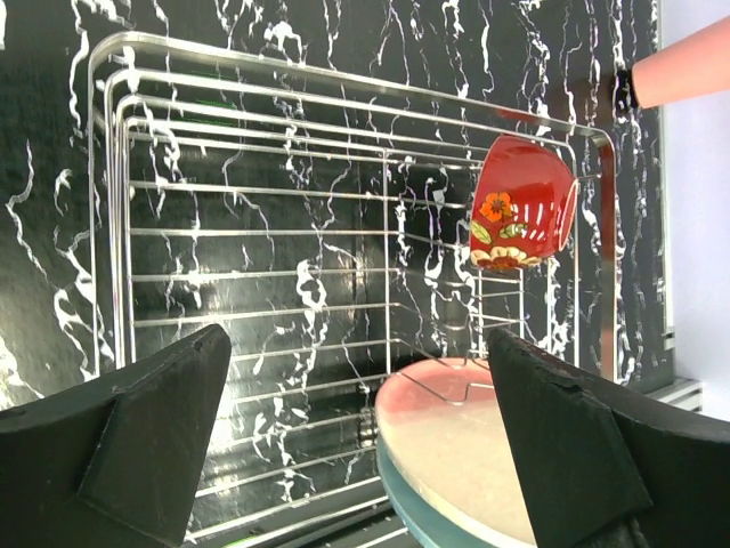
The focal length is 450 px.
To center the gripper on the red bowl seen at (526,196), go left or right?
Right
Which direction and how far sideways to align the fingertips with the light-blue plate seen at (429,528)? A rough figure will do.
Right 4 centimetres
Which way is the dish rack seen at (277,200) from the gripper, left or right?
Left
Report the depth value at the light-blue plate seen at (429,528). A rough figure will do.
27 centimetres
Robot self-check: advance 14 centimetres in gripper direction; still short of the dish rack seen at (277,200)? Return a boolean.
True
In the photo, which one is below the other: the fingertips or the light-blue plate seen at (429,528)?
The light-blue plate seen at (429,528)
